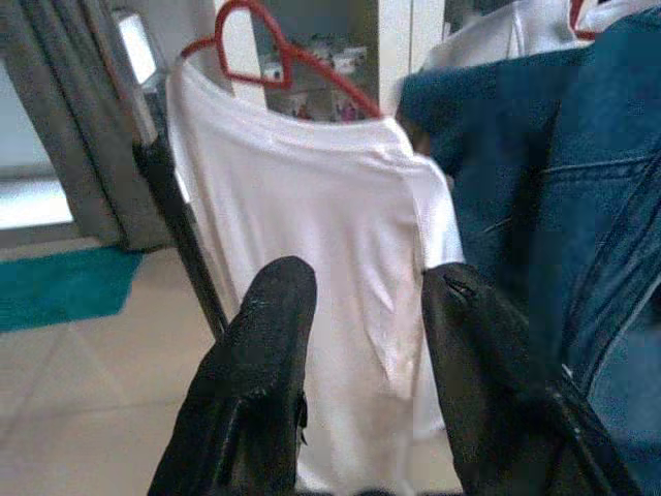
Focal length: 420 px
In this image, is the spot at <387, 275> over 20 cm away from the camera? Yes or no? yes
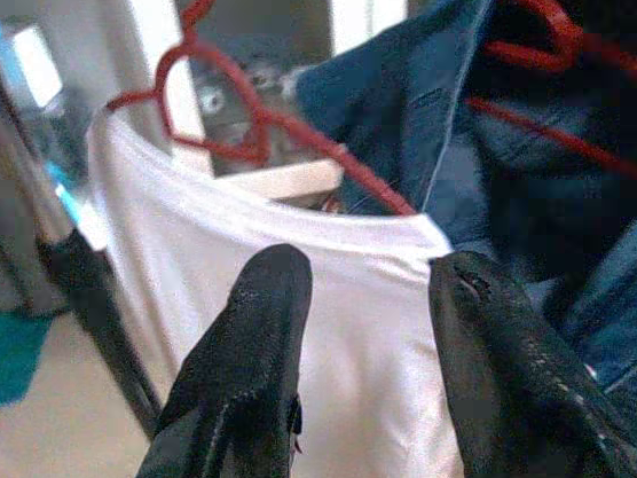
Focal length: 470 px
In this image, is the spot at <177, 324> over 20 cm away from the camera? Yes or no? yes
